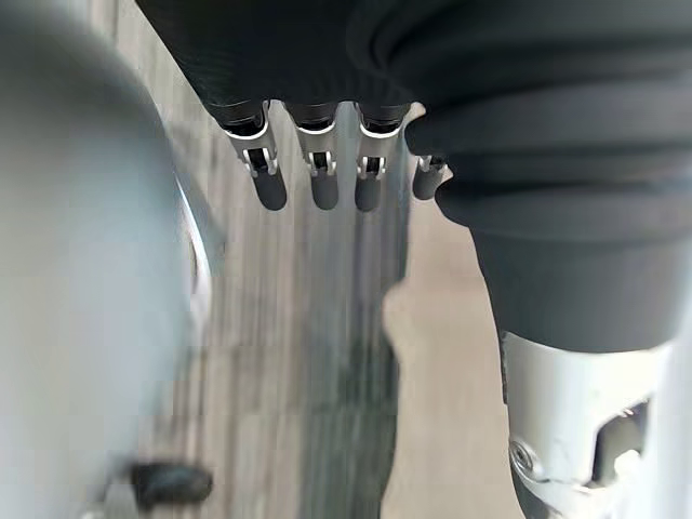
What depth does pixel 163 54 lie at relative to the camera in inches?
20.72

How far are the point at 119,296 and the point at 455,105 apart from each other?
7.99 inches

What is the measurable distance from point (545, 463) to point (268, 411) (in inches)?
22.11

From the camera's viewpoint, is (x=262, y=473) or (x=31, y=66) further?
(x=262, y=473)

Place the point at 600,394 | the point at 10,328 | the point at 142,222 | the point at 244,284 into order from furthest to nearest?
1. the point at 244,284
2. the point at 142,222
3. the point at 10,328
4. the point at 600,394

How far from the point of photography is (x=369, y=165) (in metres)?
0.155

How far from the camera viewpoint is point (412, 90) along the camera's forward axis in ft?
0.205

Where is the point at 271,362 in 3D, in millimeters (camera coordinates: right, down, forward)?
(-143, 160, 561)

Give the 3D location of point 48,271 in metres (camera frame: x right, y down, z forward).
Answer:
(-0.146, 0.001, 0.156)

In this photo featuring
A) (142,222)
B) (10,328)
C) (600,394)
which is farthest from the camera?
(142,222)

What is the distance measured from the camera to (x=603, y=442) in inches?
2.52

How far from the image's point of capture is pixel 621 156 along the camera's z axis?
48 millimetres

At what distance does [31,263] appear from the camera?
150mm

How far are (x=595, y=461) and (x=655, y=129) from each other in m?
0.062

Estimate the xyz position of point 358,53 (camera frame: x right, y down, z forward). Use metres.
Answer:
(0.001, -0.042, 0.064)

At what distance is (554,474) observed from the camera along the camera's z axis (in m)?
0.069

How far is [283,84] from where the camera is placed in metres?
0.079

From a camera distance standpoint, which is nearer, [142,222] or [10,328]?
[10,328]

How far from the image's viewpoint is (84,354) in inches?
6.74

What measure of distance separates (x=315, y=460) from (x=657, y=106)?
2.152 feet

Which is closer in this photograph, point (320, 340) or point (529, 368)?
point (529, 368)

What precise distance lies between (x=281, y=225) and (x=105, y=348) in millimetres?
408

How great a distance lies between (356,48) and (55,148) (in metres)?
0.179
